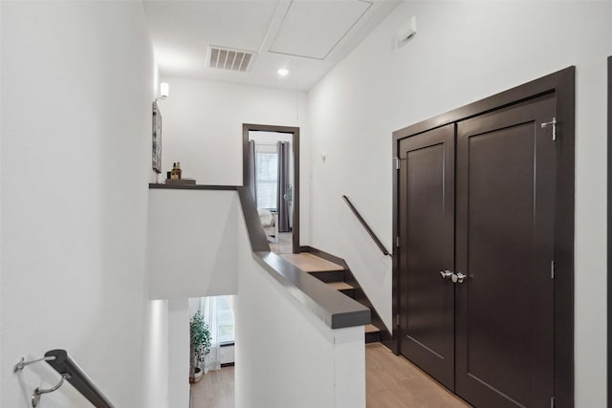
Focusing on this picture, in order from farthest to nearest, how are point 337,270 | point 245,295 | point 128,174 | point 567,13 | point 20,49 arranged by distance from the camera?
point 337,270, point 245,295, point 128,174, point 567,13, point 20,49

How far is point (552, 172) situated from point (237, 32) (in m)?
3.14

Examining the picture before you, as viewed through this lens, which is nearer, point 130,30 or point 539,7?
point 539,7

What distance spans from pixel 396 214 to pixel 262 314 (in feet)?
4.98

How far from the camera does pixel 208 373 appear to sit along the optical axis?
7078 mm

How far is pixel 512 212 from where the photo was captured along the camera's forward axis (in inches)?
78.2

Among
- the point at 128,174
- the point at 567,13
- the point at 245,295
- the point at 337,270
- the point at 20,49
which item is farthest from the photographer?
the point at 337,270

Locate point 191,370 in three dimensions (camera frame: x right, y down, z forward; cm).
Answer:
(-224, 326, 665)

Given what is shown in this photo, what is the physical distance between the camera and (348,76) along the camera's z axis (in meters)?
4.10

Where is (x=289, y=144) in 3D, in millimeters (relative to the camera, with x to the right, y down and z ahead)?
(-459, -1625, 9289)

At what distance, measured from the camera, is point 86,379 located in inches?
42.8

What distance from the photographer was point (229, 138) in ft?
16.7

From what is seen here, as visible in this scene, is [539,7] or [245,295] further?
[245,295]

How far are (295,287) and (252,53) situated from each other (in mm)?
3445

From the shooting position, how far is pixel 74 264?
1341mm

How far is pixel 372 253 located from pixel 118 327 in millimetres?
2324

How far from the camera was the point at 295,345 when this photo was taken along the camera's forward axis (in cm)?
155

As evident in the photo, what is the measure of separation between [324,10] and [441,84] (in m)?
1.35

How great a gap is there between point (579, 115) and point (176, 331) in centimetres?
498

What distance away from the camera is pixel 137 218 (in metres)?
2.63

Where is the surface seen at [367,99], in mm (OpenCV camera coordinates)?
(663, -1120, 3641)

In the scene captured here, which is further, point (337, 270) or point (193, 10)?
point (337, 270)

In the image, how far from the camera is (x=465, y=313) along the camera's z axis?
2.33m
